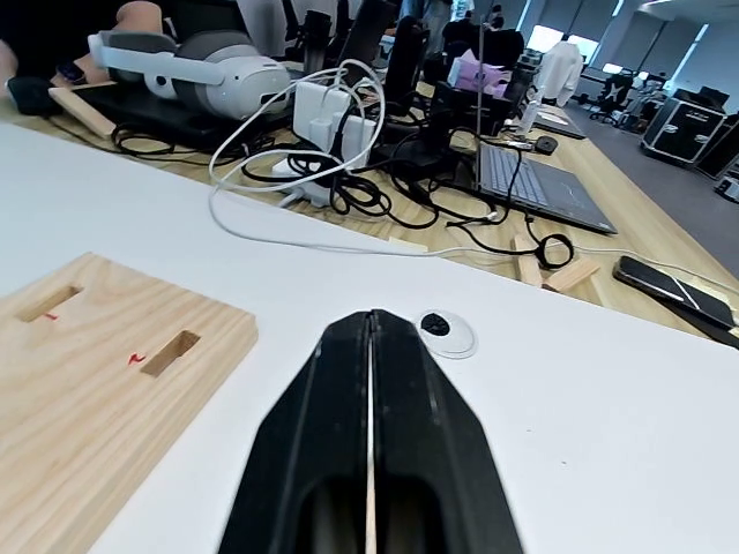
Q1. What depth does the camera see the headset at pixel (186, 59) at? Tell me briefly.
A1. Roughly 484 millimetres from the viewpoint.

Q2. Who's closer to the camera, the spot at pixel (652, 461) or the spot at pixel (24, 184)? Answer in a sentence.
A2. It looks like the spot at pixel (652, 461) is nearer.

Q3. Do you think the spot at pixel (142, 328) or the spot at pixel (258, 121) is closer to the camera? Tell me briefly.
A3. Closer: the spot at pixel (142, 328)

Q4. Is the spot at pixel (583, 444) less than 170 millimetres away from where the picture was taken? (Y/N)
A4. N

